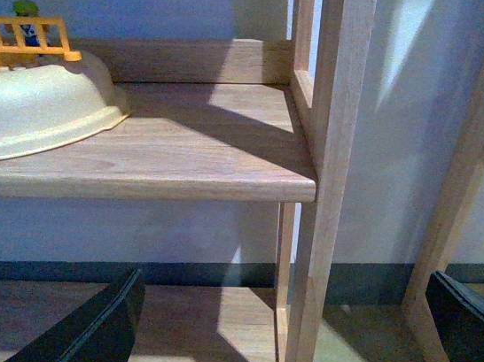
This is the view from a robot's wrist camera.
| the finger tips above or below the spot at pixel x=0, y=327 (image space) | Above |
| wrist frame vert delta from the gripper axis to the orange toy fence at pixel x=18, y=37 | 4.8 centimetres up |
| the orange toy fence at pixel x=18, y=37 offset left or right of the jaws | 20.2 centimetres left |
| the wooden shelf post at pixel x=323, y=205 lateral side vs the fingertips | Right |
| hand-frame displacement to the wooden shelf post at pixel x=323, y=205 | 4.3 centimetres right / 5.5 centimetres down / 14.4 centimetres forward |
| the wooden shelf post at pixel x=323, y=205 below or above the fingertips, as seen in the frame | Above |
